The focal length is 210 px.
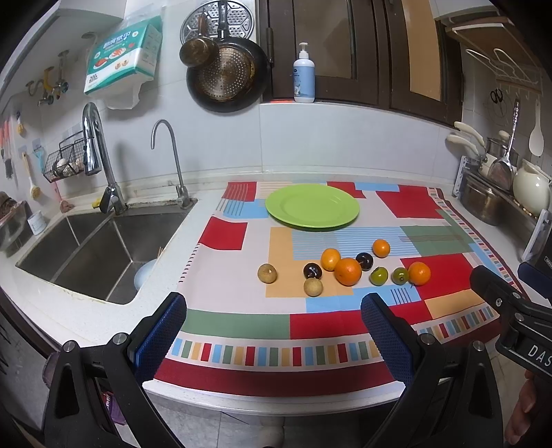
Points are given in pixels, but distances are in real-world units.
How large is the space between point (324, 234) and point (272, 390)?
297 millimetres

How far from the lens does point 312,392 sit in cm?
17.2

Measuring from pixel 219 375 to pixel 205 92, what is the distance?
0.591 meters

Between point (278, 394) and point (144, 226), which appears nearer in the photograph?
point (278, 394)

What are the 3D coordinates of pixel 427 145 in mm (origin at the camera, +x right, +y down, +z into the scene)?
(503, -291, 513)

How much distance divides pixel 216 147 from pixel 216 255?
362mm

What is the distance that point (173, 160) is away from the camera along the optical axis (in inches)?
23.16

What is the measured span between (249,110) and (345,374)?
60.3 cm

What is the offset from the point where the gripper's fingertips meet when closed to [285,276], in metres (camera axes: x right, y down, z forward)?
(0.019, 0.030, 0.190)

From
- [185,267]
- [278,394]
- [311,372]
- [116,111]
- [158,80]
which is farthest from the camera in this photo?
[116,111]

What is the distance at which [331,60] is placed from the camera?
0.466 meters

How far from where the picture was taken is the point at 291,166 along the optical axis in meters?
0.598

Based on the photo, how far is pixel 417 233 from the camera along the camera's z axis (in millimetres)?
400

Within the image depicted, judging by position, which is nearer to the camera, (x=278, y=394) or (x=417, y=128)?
(x=278, y=394)

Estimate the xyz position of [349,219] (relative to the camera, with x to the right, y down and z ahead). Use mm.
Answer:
(156, -29, 417)

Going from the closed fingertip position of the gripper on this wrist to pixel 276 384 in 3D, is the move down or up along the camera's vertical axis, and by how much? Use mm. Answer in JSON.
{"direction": "down", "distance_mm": 124}

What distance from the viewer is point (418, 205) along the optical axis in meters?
0.505

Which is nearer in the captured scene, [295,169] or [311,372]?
[311,372]

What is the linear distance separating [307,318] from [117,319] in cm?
28.3

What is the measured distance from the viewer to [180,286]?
28.9 cm

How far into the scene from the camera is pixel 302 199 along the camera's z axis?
1.726 ft

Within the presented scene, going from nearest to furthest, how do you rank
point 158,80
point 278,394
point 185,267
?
1. point 278,394
2. point 185,267
3. point 158,80

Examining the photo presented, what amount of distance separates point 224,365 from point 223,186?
1.710 ft

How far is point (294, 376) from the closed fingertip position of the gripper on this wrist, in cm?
13.5

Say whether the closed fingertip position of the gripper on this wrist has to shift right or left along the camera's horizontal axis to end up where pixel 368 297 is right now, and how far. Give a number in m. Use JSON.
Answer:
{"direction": "right", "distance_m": 0.049}

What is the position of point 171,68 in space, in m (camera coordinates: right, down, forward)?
(-0.291, -0.475, 0.416)

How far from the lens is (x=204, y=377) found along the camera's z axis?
18.6 centimetres
